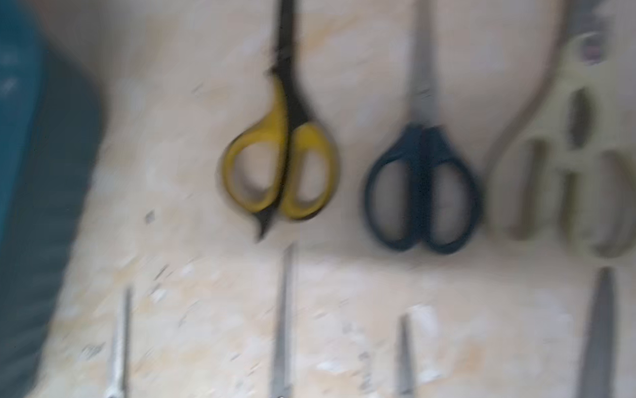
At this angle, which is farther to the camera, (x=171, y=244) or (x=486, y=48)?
(x=486, y=48)

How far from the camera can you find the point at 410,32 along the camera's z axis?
0.226 metres

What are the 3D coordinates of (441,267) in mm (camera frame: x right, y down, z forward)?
(72, 39, 206)

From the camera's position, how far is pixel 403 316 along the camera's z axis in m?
0.202

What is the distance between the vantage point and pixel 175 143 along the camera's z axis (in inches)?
8.43

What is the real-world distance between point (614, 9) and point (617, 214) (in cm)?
11.5

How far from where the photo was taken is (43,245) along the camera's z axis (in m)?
0.173

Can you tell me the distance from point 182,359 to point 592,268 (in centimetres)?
24.6

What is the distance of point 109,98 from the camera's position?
217 mm

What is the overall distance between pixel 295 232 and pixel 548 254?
0.147 metres

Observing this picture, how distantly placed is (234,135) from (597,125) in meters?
0.215

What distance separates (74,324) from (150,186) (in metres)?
0.096

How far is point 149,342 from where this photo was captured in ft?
0.645

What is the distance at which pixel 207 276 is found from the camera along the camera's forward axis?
0.203m

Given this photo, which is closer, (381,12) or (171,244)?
(171,244)

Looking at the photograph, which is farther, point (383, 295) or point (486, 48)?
point (486, 48)

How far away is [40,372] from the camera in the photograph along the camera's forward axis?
0.193 m

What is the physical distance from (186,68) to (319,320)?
0.171 metres

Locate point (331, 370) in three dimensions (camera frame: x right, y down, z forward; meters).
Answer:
(0.008, 0.095, 0.196)

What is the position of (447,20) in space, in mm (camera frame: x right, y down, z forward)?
(78, -101, 228)

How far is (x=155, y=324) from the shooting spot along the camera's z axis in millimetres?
198
